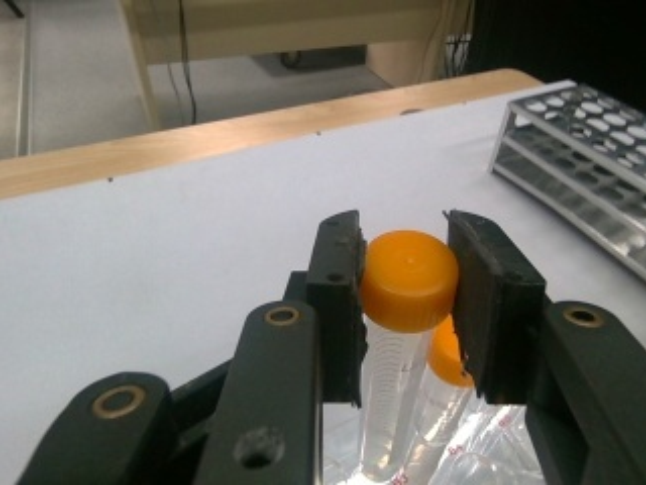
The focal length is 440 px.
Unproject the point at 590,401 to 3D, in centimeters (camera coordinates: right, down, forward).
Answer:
(3.5, 2.1, 5.5)

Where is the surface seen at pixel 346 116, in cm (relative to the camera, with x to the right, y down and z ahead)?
(2.9, -15.4, 53.3)

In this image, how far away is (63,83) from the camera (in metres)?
2.138

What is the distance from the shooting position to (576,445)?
6.6 centimetres

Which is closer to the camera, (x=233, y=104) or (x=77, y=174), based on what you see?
(x=77, y=174)

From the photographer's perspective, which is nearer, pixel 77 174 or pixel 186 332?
pixel 186 332

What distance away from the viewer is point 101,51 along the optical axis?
2.454m

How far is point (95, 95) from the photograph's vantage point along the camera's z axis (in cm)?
205.7

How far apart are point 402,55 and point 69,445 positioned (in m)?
2.163

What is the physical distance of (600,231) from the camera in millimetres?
324

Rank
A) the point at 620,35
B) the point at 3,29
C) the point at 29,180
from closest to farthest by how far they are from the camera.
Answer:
1. the point at 29,180
2. the point at 620,35
3. the point at 3,29

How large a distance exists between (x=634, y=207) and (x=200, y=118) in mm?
1823

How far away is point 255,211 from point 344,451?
20.8 centimetres

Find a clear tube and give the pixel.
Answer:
(410, 269)

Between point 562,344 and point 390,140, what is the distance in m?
0.411

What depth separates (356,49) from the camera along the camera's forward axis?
257.9cm

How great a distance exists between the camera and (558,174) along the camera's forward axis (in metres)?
0.344

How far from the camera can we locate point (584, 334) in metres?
0.065
